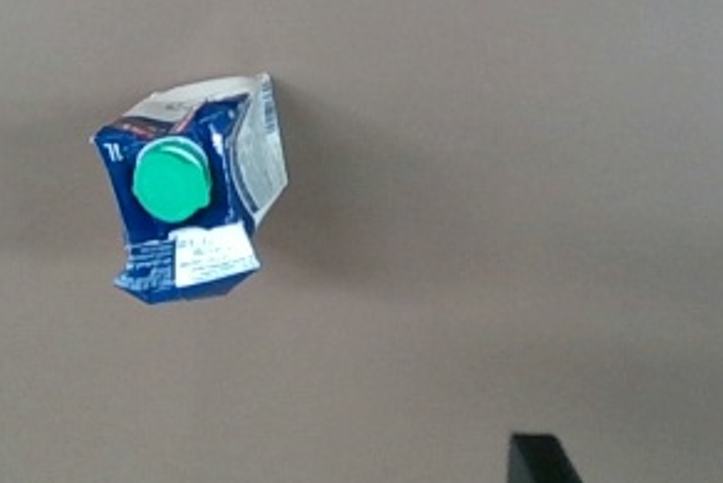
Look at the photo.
- Can I get the width of the green cap (millimeters)?
- 33 millimetres
